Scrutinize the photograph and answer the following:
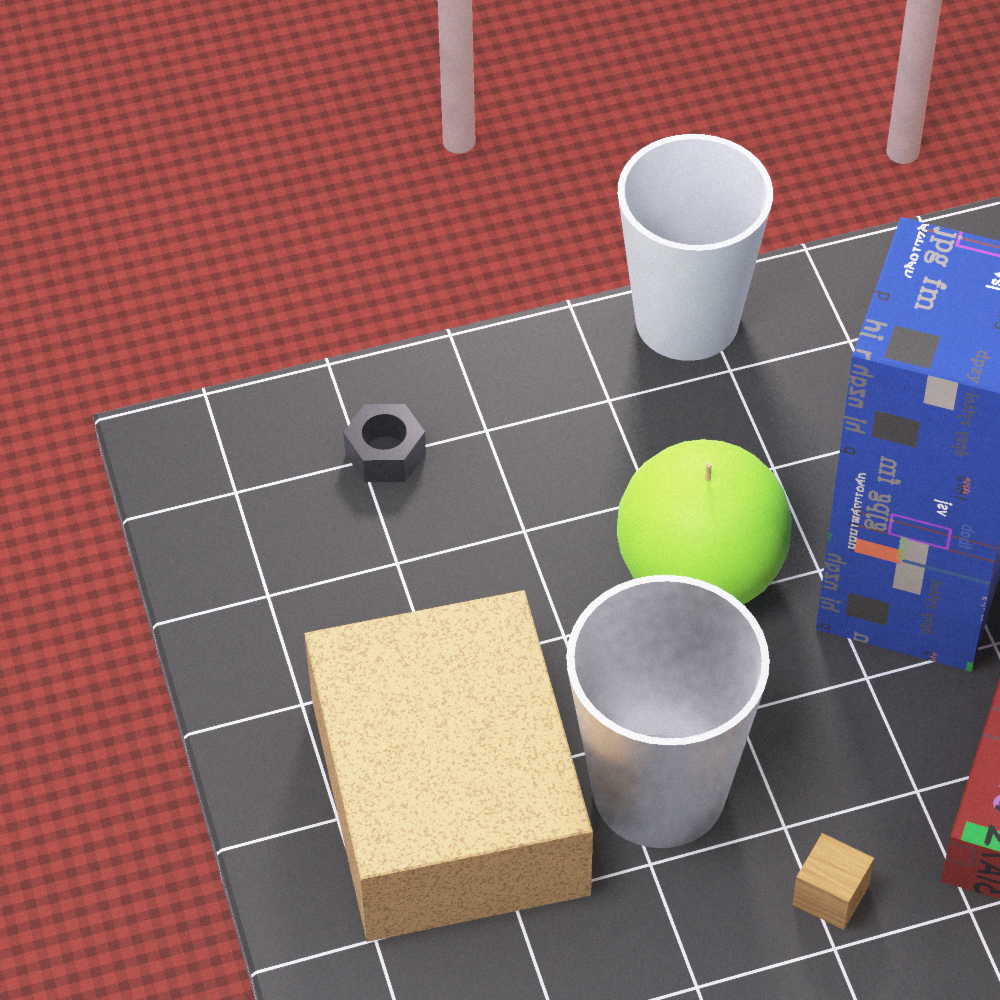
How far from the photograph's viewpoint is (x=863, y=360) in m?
1.183

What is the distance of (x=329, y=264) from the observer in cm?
254.1

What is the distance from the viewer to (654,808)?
1.240 m

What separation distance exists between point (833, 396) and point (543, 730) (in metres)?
0.260

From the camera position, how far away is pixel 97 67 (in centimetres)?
267.7

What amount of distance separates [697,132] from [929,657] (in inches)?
53.31

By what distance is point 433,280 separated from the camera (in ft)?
8.299

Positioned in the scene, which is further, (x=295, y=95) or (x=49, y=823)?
(x=295, y=95)

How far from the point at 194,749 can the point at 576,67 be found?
4.798 ft

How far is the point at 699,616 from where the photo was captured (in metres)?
1.242

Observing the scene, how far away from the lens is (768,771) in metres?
1.297

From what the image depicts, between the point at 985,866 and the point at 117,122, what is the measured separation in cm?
156.6

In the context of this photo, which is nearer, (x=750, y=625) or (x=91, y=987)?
(x=750, y=625)

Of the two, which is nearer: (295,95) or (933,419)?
(933,419)

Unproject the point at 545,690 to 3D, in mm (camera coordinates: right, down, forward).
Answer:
(19, 79, 1258)

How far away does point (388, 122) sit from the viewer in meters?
2.635

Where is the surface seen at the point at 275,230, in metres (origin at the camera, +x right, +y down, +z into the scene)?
(-0.189, -0.226, 2.564)

